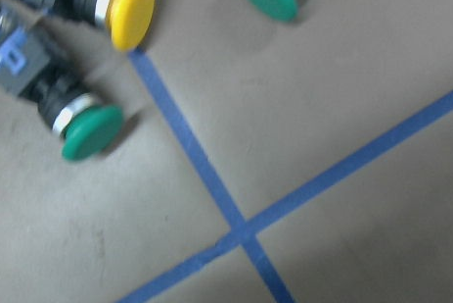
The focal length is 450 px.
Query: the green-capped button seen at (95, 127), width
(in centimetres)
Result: 3.4 centimetres
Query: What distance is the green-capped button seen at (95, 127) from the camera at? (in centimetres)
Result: 22.8 centimetres
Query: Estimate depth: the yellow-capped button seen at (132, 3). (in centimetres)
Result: 22.5 centimetres
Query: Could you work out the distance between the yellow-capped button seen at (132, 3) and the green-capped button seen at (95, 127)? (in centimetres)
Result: 6.4 centimetres
